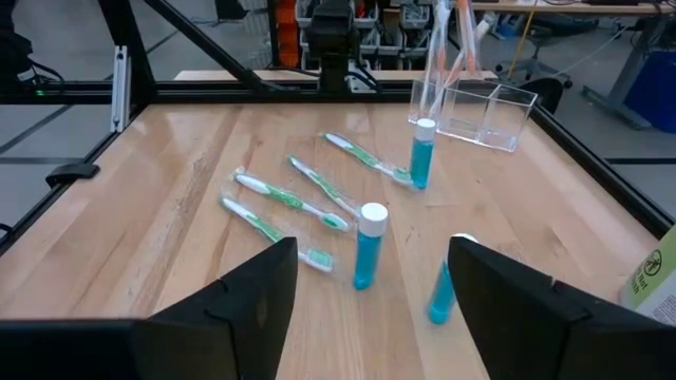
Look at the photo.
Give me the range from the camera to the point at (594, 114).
Maybe 262.5 cm.
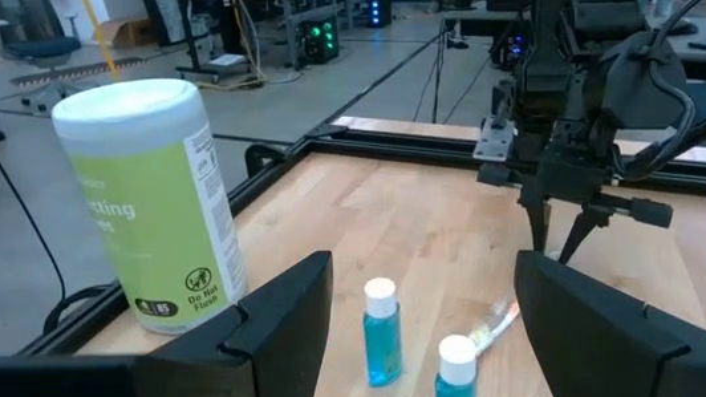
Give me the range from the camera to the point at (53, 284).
Maybe 185.2 cm.
